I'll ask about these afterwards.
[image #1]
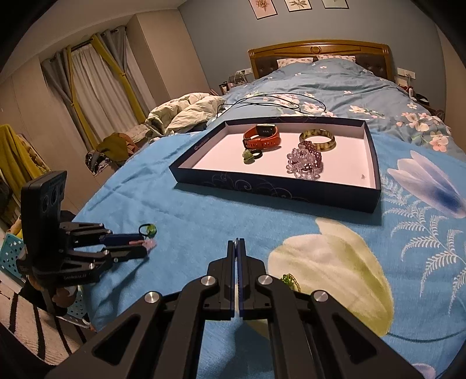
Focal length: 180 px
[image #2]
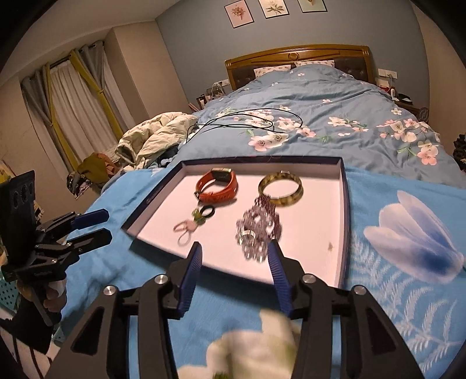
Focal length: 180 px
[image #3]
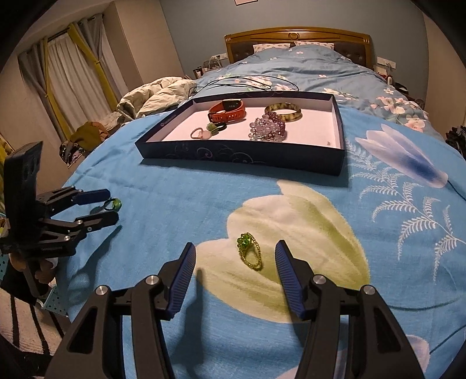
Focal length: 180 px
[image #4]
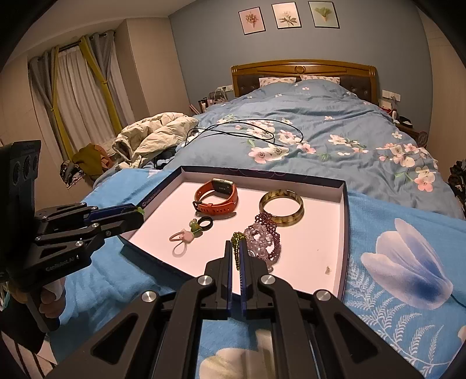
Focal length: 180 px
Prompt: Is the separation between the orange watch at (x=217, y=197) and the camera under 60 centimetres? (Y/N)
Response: Y.

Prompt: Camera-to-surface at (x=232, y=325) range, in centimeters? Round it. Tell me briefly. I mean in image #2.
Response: Somewhere near 13 centimetres.

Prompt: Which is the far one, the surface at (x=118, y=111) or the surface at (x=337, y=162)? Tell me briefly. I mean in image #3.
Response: The surface at (x=118, y=111) is further.

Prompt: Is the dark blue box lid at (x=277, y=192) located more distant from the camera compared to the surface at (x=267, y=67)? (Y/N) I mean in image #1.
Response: N.

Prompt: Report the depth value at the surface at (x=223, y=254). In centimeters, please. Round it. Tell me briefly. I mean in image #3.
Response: The depth is 13 centimetres.

